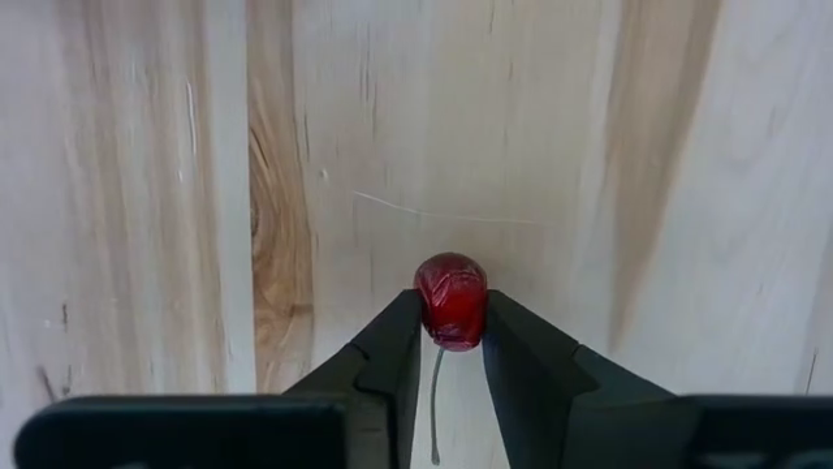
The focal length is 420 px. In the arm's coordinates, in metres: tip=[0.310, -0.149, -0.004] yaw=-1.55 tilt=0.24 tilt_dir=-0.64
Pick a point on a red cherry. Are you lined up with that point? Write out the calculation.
Red cherry: at (449, 278)
Where the gripper would land: (458, 311)
Gap right in the image ≈ -0.005 m
Gap up in the image ≈ 0.012 m
Image right, in the arm's axes = (cos(yaw), sin(yaw)) = (cos(-1.55), sin(-1.55)) = (0.021, -1.000)
Image up, in the arm's axes = (-sin(yaw), cos(yaw)) = (1.000, 0.021)
Move = gap right · image right + gap up · image up = -0.005 · (0.021, -1.000) + 0.012 · (1.000, 0.021) = (0.012, 0.005) m
New position = tip + move = (0.310, -0.149) + (0.012, 0.005) = (0.322, -0.144) m
Length of the move = √(0.012² + 0.005²) = 0.013 m
Lined up (within 0.02 m)? 0.013 < 0.02, so yes
